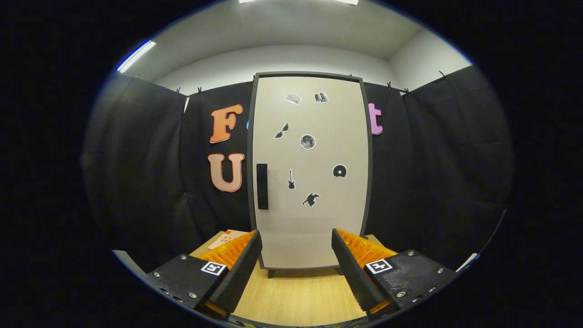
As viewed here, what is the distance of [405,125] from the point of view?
86.9 cm

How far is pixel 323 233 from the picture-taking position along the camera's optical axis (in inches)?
16.63

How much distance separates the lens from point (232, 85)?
3.232 ft

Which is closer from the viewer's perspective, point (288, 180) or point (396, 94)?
point (288, 180)

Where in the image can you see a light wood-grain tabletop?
(295, 296)

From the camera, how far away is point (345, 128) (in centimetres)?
39.8

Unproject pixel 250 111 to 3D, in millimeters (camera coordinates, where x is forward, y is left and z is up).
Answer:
(404, 134, 201)

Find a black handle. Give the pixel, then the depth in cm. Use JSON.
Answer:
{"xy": [261, 186], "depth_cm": 39.6}

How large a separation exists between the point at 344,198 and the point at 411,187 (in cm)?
85.4

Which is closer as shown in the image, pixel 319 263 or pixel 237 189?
pixel 319 263

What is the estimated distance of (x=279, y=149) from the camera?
16.02 inches

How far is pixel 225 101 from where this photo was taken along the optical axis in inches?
38.93

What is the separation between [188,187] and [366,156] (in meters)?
1.279

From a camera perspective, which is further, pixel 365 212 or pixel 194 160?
pixel 194 160

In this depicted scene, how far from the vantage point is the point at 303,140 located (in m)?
0.404

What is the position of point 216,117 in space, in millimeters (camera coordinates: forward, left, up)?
(995, 621, 472)

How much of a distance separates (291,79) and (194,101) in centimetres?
118.0

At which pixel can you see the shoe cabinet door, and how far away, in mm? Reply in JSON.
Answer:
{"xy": [309, 168], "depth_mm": 408}

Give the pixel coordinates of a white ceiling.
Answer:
[291,31]

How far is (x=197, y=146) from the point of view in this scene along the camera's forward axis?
101.0cm

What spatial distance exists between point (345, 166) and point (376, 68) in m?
1.347
